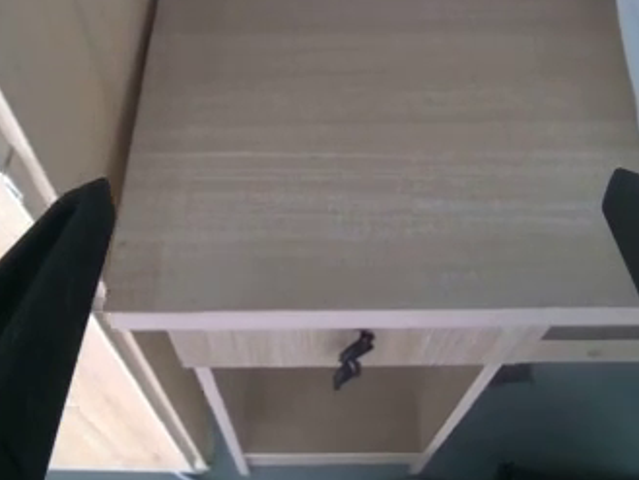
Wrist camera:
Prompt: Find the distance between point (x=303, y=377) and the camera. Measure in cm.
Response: 101.3

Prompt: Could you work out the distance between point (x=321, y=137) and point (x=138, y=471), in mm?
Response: 763

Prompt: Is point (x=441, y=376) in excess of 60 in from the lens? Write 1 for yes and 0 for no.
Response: 0

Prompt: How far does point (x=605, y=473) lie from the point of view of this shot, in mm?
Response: 1066

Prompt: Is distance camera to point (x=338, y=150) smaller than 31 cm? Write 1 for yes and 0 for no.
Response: 0

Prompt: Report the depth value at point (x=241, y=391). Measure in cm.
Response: 93.4

